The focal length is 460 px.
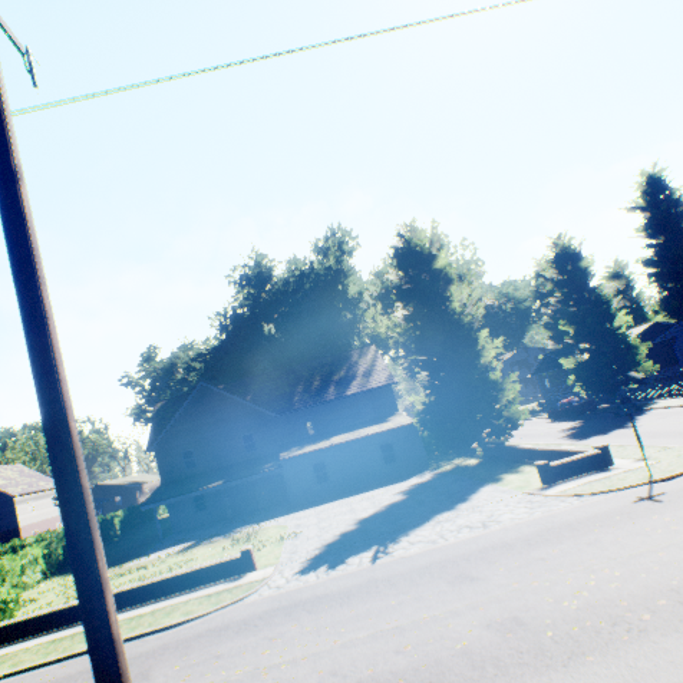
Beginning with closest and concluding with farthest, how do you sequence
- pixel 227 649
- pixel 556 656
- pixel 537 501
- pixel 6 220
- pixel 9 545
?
pixel 6 220 → pixel 556 656 → pixel 227 649 → pixel 537 501 → pixel 9 545

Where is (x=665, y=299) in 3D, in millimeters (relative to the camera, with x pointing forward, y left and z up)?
(59122, -39839, 4865)

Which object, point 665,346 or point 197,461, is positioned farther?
point 665,346

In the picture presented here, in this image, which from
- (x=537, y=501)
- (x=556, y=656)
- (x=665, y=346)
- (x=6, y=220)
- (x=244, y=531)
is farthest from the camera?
(x=665, y=346)

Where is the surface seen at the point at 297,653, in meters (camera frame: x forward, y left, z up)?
(9.14, 0.94, -6.63)

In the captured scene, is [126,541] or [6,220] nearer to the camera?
[6,220]

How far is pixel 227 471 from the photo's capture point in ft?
112

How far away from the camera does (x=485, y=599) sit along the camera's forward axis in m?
9.52

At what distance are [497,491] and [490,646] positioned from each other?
12521mm

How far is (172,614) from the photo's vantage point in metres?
13.6

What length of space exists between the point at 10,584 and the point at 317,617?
24005 millimetres

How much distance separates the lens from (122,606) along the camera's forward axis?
15847 millimetres

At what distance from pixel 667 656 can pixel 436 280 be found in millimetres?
25069

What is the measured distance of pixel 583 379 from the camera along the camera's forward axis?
40814 millimetres

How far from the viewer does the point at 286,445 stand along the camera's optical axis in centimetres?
3580

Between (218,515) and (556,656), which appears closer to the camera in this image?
(556,656)

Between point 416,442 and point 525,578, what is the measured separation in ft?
75.0

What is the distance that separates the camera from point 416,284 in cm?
3054

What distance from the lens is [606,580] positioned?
9014mm

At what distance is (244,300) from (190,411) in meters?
26.0

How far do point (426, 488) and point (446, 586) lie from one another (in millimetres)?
14206

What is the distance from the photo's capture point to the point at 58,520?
54.7 m

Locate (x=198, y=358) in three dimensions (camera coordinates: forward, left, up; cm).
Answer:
(5481, 1737, -223)
